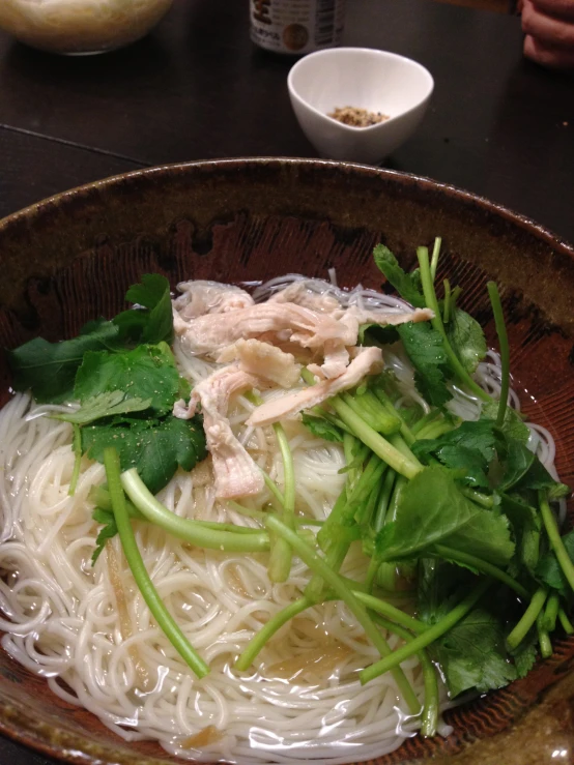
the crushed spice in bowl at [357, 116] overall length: 3.3cm
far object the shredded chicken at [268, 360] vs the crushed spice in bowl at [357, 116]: the crushed spice in bowl
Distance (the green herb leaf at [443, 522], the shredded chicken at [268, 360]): 10.1cm
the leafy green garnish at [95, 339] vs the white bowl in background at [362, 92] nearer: the leafy green garnish
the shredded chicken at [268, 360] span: 10.5cm
